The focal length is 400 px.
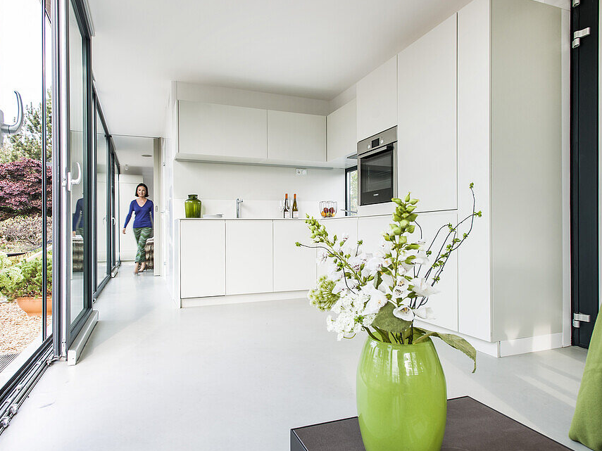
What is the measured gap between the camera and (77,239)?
2.86 metres

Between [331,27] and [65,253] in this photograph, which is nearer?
[65,253]

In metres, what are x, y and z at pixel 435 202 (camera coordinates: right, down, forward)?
(0.94, -0.16, 2.80)

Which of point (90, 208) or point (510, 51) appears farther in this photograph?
point (90, 208)

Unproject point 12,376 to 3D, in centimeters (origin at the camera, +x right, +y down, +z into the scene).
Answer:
(-136, 71, 190)

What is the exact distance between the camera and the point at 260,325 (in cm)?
321

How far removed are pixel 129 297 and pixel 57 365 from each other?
8.16 ft

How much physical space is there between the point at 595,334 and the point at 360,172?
2734mm

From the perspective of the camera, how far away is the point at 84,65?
10.9 feet

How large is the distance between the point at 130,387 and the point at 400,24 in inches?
125

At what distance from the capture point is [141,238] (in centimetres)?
747

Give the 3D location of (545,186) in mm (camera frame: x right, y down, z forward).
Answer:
(1536, -244, 2515)

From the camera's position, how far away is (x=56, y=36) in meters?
2.38

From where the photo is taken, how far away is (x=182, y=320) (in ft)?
11.2

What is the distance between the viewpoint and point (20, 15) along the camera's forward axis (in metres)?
1.95

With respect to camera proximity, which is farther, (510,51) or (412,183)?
(412,183)

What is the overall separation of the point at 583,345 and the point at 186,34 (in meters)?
3.73

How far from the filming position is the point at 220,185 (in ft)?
15.4

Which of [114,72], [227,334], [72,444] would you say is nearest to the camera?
[72,444]

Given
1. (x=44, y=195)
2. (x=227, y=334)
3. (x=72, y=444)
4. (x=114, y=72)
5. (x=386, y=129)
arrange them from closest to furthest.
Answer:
1. (x=72, y=444)
2. (x=44, y=195)
3. (x=227, y=334)
4. (x=386, y=129)
5. (x=114, y=72)

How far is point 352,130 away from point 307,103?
1.07 meters

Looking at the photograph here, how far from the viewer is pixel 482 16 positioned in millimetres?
2425

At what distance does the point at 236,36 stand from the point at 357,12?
3.44 ft
